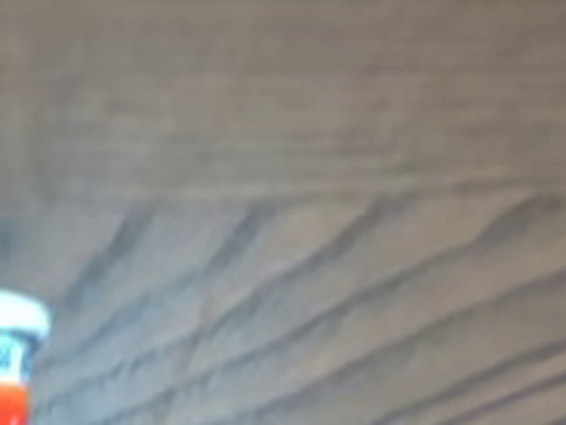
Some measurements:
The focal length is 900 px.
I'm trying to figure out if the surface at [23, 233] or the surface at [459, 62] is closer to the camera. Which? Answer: surface at [23, 233]
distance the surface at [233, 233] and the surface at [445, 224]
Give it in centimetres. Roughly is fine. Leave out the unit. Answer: 6
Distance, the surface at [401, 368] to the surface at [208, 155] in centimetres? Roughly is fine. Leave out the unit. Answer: 7
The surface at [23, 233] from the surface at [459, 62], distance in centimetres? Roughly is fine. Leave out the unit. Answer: 13
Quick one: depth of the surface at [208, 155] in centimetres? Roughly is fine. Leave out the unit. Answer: 21
